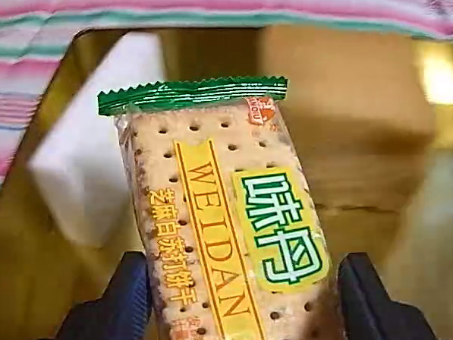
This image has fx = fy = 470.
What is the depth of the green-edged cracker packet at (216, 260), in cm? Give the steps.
True span ≈ 4.7 cm
Edges: (149, 274), (326, 238)
Apparent span = √((326 − 149)² + (274 − 238)²) = 181 px
Depth = focal length × true span ÷ apparent span = 470 × 4.7 ÷ 181 = 12.2 cm
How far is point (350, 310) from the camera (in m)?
0.10
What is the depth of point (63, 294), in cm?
20.1
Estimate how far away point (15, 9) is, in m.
0.38
